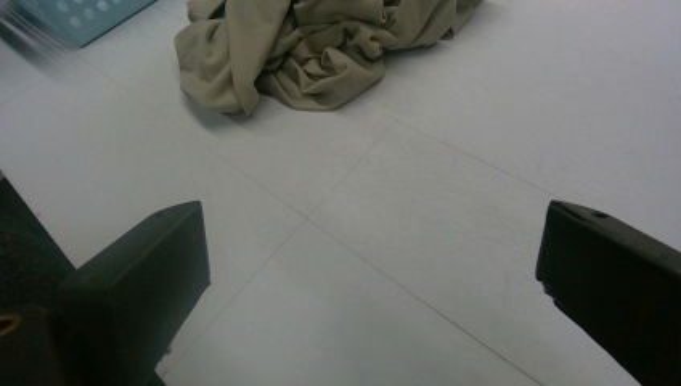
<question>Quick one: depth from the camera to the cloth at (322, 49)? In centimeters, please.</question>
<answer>24.6</answer>
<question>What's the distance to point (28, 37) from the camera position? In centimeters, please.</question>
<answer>36.6</answer>
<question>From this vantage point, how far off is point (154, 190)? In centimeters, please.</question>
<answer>23.3</answer>
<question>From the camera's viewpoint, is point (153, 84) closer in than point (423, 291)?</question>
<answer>no</answer>
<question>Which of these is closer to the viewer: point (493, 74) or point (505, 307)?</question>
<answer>point (505, 307)</answer>
